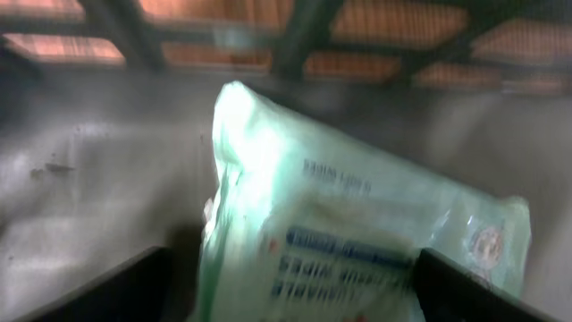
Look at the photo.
(1) What direction, left or right, puts the gripper in line with the wipes pack?
Solution: Right.
